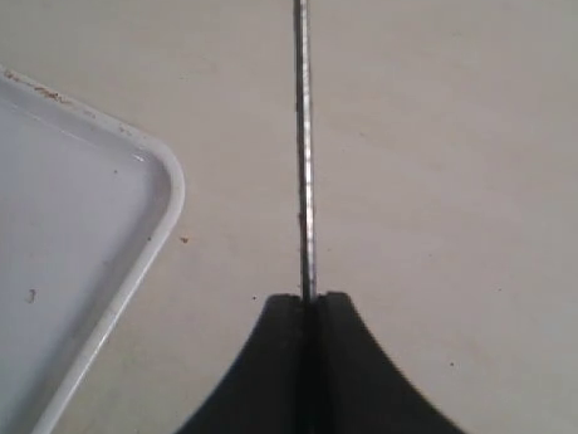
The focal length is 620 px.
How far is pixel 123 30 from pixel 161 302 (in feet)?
0.482

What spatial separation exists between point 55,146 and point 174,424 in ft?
0.467

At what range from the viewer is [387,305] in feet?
0.913

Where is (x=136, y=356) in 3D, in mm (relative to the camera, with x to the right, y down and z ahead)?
(-66, 60, 276)

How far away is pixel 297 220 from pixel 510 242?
98 millimetres

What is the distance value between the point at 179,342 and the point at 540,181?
0.598ft

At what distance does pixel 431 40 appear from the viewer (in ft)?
1.043

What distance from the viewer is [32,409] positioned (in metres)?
0.268

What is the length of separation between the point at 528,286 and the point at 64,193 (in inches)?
8.57

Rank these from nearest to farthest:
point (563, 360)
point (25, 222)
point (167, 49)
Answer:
point (563, 360) < point (25, 222) < point (167, 49)

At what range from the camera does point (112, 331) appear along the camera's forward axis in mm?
278

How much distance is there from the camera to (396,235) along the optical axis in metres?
0.287

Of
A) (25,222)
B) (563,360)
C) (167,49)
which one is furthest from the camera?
(167,49)

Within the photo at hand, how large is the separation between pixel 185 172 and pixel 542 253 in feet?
0.557

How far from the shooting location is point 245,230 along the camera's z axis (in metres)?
0.291

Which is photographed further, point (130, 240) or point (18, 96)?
point (18, 96)

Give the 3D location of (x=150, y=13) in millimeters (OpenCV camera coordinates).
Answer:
(-75, -110, 328)

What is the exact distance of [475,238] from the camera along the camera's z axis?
0.286 meters

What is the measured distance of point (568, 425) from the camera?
0.856ft

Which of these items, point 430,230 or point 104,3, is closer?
point 430,230

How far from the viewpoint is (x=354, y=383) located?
86mm

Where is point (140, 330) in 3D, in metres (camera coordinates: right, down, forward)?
(-0.065, 0.049, 0.279)

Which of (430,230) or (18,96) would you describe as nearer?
(430,230)
